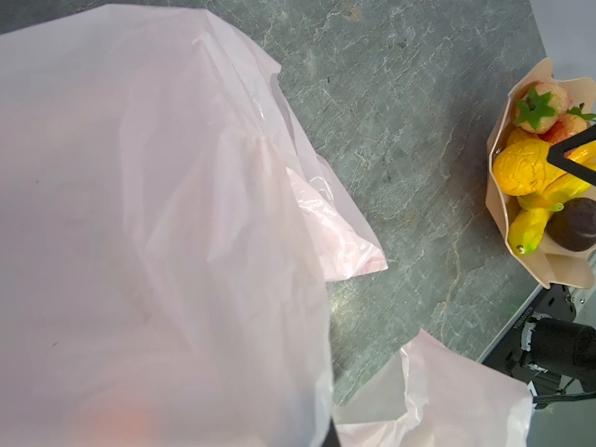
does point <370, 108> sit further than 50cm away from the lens nope
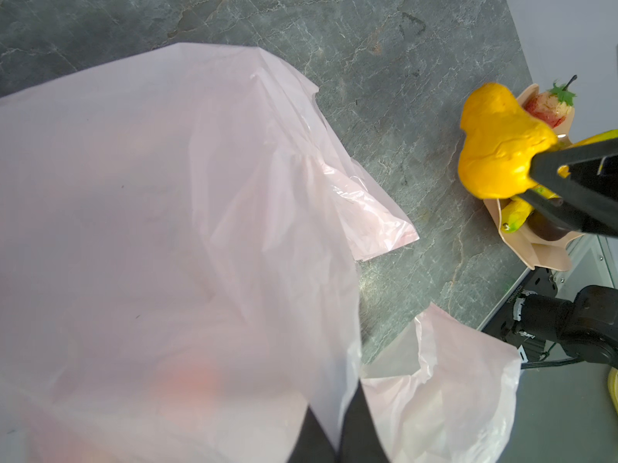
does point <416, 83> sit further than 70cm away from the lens nope
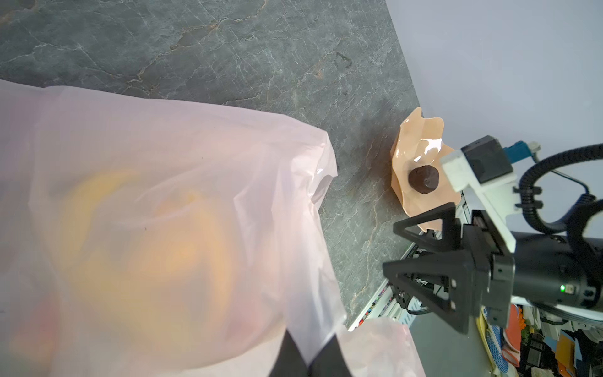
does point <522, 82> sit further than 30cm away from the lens yep
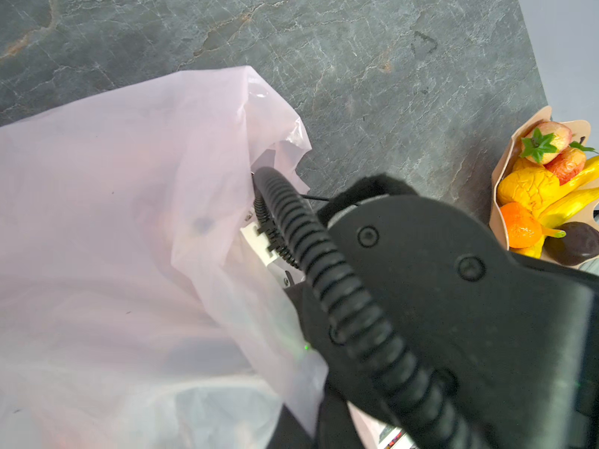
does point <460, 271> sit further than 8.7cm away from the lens nope
